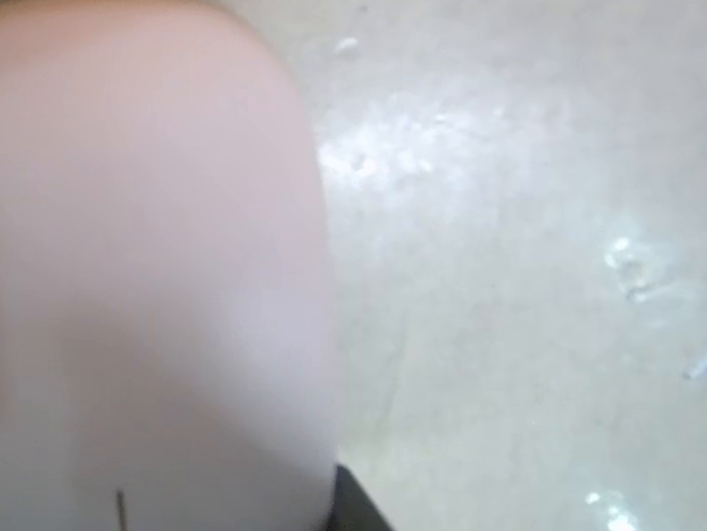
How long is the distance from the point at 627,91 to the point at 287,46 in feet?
0.175

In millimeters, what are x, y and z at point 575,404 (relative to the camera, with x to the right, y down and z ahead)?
(36, 22, 134)

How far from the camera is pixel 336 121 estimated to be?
92mm

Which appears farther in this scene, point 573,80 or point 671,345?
point 671,345

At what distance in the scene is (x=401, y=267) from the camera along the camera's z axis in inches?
4.26

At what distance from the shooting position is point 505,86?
10.0 centimetres

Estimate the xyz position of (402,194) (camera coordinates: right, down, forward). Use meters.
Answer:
(0.007, -0.011, 0.102)

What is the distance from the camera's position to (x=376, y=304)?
110 mm

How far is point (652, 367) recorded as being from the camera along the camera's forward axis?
136 millimetres

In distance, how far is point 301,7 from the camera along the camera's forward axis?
0.270ft

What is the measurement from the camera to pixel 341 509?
0.093 m

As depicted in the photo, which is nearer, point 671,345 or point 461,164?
point 461,164

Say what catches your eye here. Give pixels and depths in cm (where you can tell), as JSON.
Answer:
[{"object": "pale pink oval plastic mouse", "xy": [92, 265]}, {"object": "beige bench", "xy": [603, 96], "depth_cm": 10.6}]

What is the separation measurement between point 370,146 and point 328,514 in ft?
0.160

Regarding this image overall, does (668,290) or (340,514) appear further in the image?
(668,290)

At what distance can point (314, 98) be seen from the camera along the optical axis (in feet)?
0.293

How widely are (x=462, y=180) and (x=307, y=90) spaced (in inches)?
1.15
